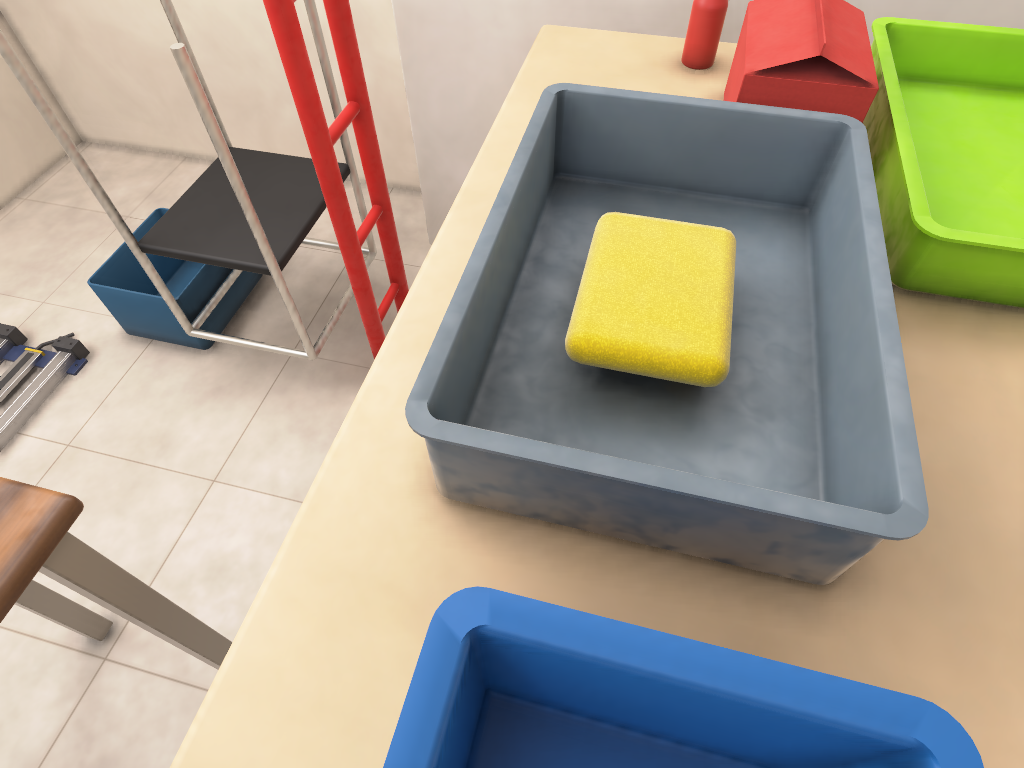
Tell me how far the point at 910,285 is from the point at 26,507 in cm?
104.2

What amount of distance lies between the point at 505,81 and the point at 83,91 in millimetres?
1870

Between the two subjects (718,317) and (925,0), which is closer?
(718,317)

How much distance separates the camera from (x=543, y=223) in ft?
2.60

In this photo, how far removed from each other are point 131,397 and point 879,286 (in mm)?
1882

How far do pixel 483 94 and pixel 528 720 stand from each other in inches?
59.95

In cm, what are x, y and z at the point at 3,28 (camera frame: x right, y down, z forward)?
(-182.8, -127.8, 218.2)

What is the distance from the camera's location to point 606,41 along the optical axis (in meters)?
1.11

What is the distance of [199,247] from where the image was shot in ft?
4.81

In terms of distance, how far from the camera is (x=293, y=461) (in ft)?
5.33

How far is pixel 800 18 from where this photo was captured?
801 millimetres

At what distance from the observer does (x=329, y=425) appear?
1.69 m

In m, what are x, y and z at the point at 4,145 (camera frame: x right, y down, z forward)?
(-1.892, -0.889, 2.262)

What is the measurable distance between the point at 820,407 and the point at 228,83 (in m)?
2.31

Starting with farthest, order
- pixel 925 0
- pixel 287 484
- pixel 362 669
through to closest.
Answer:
1. pixel 287 484
2. pixel 925 0
3. pixel 362 669

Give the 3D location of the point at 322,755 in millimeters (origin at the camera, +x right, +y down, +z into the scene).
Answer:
(-139, 273, 446)

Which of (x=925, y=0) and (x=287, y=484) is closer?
(x=925, y=0)

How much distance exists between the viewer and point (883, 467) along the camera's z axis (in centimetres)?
45.4

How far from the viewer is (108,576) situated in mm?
796

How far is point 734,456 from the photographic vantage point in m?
0.58

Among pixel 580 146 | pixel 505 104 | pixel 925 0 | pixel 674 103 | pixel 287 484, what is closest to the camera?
pixel 674 103

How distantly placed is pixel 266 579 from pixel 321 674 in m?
0.10

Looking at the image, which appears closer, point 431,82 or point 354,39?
point 354,39
